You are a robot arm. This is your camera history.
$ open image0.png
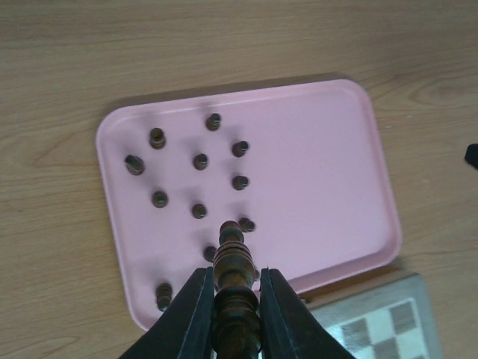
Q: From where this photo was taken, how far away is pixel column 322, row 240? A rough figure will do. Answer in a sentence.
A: Its depth is about 33 cm.
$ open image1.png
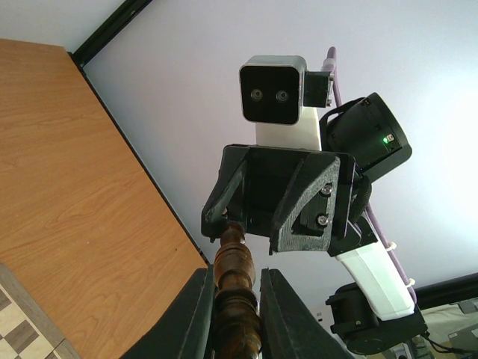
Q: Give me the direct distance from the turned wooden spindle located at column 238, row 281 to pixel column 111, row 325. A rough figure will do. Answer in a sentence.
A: It's about 53 cm.
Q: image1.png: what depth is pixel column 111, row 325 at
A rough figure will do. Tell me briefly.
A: Somewhere near 52 cm.
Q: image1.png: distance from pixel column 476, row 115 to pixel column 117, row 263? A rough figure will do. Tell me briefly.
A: 84 cm
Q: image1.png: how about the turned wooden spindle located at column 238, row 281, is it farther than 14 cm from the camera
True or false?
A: false
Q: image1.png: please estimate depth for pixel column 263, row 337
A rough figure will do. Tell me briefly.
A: Around 8 cm.
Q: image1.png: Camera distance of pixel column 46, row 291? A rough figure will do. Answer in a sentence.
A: The camera is 46 cm from pixel column 46, row 291.
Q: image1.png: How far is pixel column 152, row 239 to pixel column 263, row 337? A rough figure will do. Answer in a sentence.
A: It's about 67 cm.
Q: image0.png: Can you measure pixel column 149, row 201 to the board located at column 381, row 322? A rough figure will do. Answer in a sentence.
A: That's roughly 28 cm.
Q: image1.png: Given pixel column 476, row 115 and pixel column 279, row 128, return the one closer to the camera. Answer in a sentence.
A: It's pixel column 279, row 128.
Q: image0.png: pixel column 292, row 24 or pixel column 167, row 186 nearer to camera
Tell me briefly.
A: Pixel column 167, row 186.
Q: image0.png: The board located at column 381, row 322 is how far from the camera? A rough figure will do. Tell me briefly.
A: Around 31 cm.
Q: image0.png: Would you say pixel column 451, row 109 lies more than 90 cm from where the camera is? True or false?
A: false
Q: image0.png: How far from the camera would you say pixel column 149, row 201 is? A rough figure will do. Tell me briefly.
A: 29 cm, roughly.
